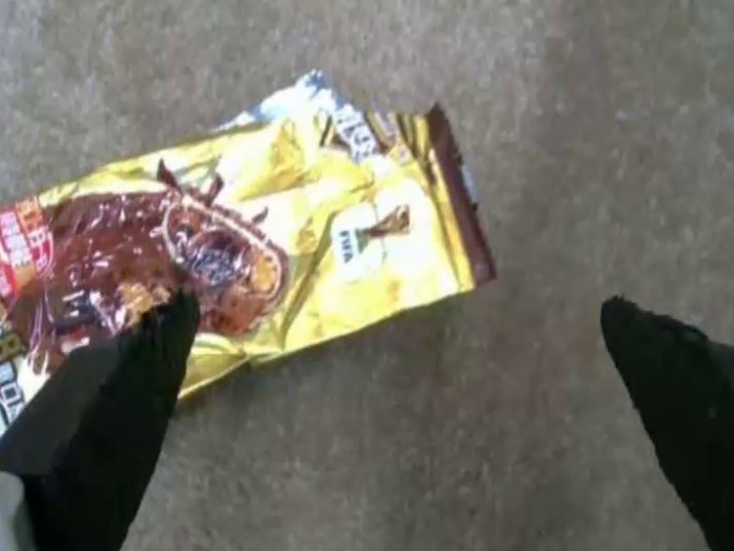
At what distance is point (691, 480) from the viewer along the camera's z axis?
9.2 cm

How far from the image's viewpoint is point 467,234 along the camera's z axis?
0.574ft

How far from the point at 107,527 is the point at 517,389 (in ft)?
0.486

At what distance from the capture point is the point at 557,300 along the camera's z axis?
202mm

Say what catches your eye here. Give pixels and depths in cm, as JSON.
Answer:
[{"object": "shiny gold-brown wrapper", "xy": [208, 260], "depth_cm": 17.2}]

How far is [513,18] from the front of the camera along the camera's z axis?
234 millimetres

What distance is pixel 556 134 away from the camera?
0.729ft

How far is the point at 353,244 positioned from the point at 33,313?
4.18 inches

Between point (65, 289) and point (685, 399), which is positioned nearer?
point (685, 399)

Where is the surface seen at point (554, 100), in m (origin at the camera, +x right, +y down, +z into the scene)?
(0.083, -0.058, 0.227)

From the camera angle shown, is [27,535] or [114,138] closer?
[27,535]

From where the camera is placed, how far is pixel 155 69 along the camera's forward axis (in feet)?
0.645

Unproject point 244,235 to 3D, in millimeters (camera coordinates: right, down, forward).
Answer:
(-43, -10, 174)

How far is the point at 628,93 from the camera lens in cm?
23.5

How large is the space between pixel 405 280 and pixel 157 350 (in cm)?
9.0

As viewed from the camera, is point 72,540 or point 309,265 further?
point 309,265

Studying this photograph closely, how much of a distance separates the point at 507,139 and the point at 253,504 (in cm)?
15.1

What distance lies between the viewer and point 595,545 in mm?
180
